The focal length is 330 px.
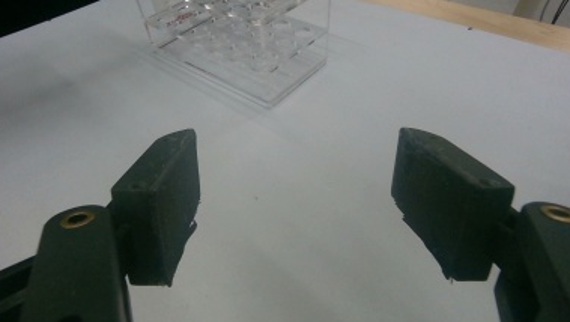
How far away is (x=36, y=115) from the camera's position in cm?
25.7

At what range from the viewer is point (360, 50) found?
12.17 inches

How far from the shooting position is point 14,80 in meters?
0.291

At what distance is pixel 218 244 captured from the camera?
18.0 centimetres

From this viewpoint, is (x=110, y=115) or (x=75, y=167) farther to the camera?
(x=110, y=115)

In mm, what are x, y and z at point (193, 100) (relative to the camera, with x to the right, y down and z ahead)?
(-76, -50, 266)

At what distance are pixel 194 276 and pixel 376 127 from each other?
15.8cm

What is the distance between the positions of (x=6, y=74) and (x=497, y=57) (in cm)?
45.2

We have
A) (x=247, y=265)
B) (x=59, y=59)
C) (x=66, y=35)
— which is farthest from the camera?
(x=66, y=35)

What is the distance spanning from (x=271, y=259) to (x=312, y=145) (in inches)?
3.46

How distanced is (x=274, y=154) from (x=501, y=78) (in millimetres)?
201

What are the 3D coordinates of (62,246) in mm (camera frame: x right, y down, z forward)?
(-41, 16, 59)

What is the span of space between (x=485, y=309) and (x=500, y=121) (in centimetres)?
14.3

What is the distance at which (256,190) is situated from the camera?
0.205 meters

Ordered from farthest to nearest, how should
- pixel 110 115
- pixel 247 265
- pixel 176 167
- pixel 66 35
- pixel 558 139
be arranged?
pixel 66 35, pixel 110 115, pixel 558 139, pixel 247 265, pixel 176 167

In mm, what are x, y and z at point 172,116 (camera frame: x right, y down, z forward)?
(-89, -35, 253)

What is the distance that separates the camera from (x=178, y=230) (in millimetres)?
82

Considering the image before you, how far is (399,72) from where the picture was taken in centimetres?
28.3

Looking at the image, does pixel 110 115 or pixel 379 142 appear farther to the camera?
pixel 110 115

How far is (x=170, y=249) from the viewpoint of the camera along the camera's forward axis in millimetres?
77

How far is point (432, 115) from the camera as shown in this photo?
0.246 metres

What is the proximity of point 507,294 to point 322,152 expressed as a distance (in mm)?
160
